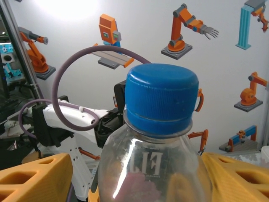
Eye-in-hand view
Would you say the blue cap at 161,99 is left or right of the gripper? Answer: right
